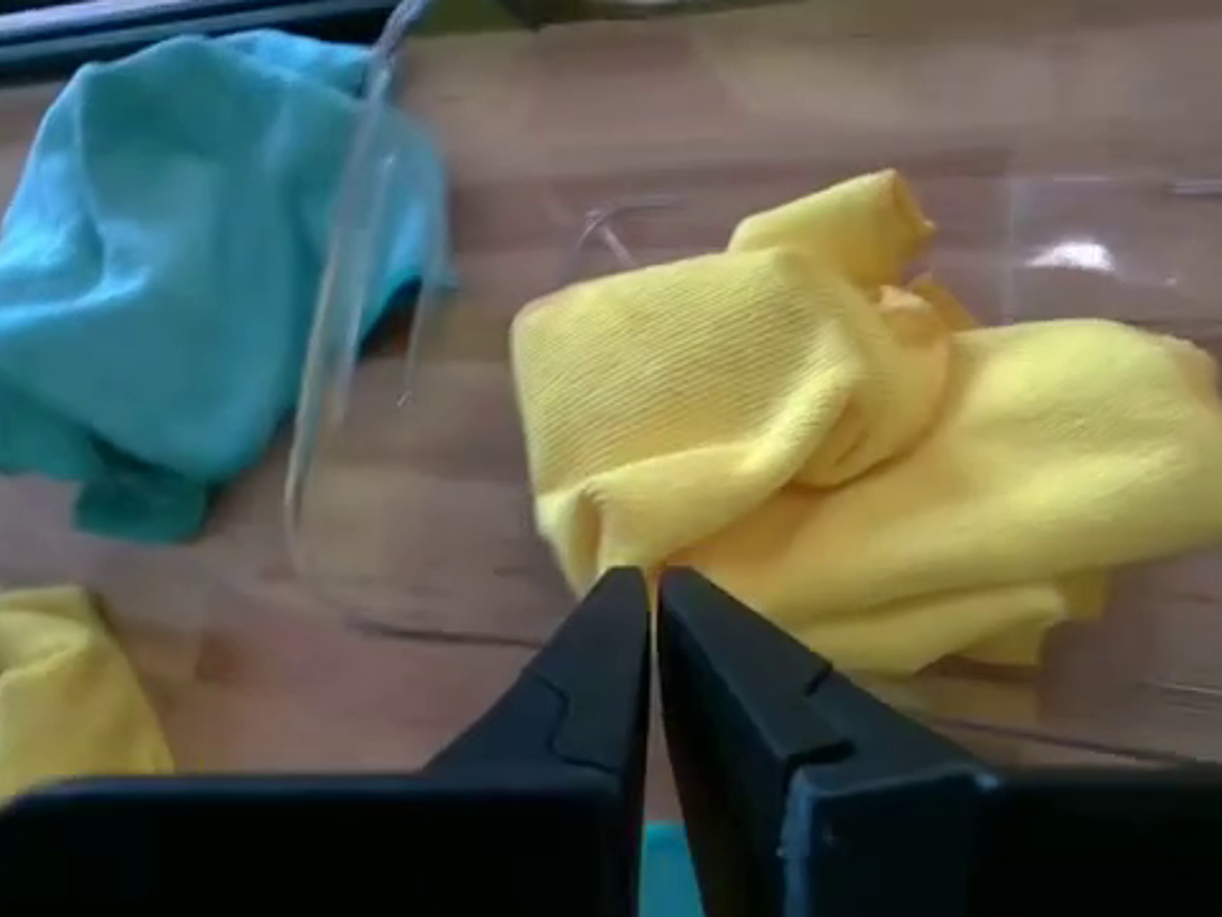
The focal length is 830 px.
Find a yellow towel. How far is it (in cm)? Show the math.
Location: (902, 467)
Endpoints: (562, 565), (1164, 336)
Span in the image = √((1164 − 562)² + (565 − 336)²) = 644 px
Actual span ≈ 15.7 cm
Depth = focal length × actual span / span in the image = 830 × 15.7 / 644 = 20.2 cm
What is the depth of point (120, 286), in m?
0.300
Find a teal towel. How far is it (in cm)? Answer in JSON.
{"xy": [126, 322], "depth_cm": 29.5}
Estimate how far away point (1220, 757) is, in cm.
21.2
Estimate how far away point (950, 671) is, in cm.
23.7
